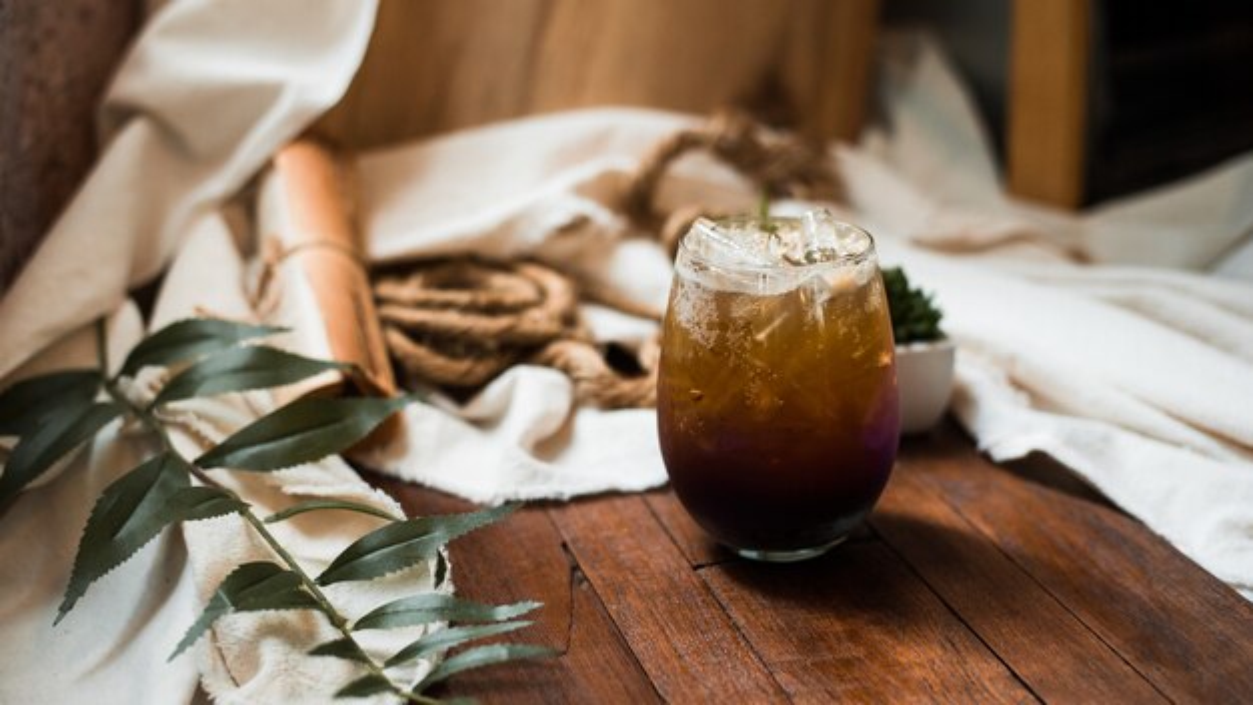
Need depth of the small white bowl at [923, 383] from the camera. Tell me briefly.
About 835 millimetres from the camera.
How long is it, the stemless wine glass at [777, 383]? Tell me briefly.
Roughly 119 millimetres at its longest.
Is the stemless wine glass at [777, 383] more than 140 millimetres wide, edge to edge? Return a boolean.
false
